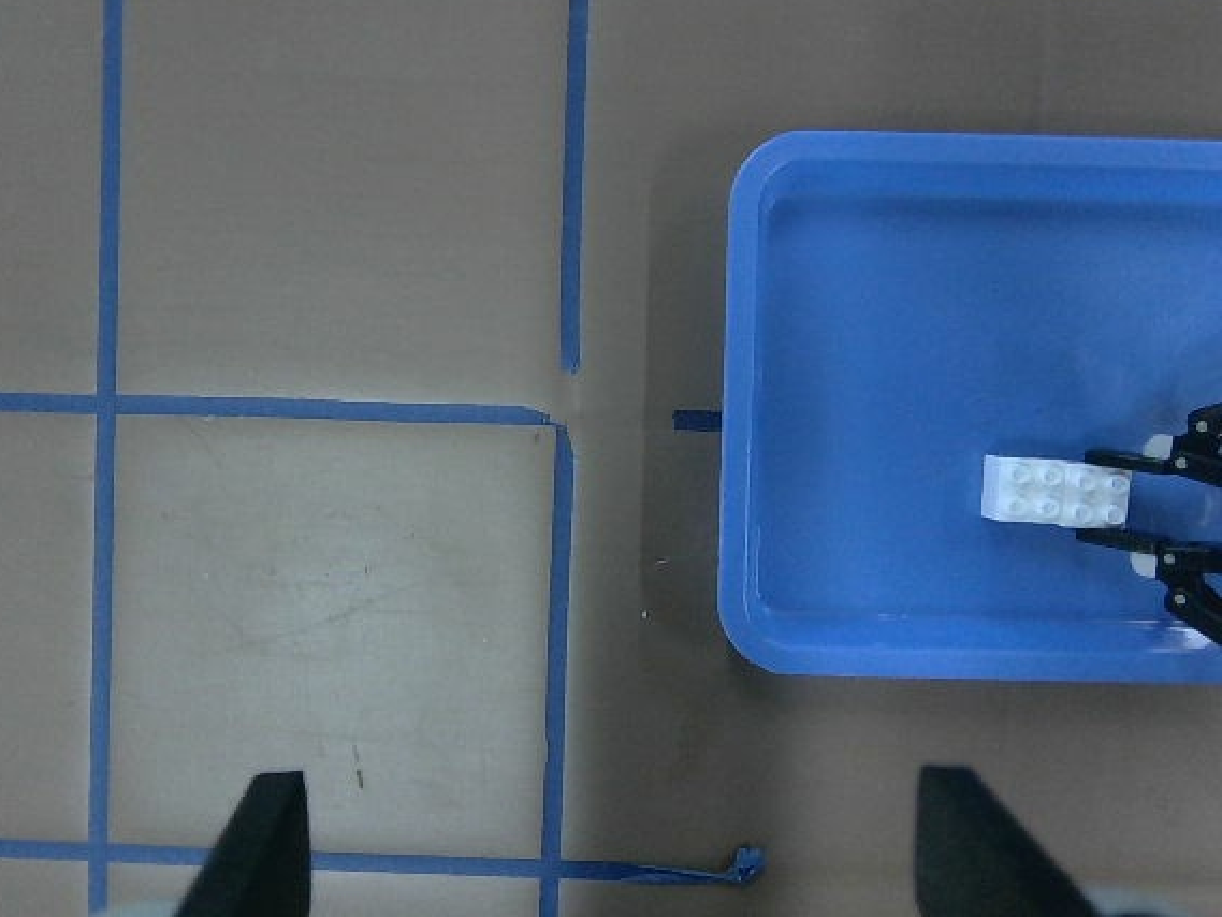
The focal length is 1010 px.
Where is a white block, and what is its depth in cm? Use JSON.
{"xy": [1053, 492], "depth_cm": 49.7}
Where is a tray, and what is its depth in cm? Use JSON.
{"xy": [948, 301], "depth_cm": 50.6}
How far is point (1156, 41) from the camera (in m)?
0.489
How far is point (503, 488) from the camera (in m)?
0.518
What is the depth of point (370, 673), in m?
0.529
